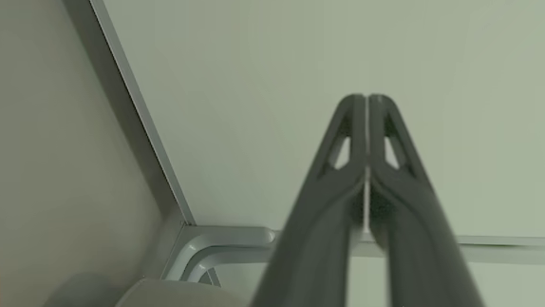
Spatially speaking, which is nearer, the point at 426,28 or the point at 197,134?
the point at 426,28

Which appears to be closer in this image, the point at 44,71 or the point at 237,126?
the point at 44,71

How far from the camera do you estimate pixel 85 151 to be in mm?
783

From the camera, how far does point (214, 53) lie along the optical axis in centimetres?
68.0

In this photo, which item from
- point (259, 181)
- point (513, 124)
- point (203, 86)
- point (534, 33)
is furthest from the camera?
point (259, 181)

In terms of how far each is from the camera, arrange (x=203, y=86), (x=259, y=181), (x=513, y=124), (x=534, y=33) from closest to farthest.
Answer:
(x=534, y=33) < (x=513, y=124) < (x=203, y=86) < (x=259, y=181)

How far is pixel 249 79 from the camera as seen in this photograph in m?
0.697

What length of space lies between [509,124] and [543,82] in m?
0.085

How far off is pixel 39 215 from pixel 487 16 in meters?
0.658

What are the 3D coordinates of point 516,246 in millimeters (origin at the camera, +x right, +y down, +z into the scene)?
(446, 174, 818)

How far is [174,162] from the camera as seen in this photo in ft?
2.813

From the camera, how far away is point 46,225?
720mm

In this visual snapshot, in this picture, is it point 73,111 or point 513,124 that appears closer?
point 513,124

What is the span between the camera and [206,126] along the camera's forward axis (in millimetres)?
782

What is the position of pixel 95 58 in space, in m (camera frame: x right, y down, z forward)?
(-0.283, -0.156, 0.789)

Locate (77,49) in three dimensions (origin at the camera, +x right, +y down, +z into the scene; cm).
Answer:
(-29.5, -16.0, 74.6)

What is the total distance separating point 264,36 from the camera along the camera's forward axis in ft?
2.102

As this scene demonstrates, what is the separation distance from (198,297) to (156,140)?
26.7cm

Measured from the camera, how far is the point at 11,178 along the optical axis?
2.144 feet

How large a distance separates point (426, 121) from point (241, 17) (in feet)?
1.017

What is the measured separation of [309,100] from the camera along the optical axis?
69.8cm

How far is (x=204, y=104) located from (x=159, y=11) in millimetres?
161

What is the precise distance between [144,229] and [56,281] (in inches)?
8.97
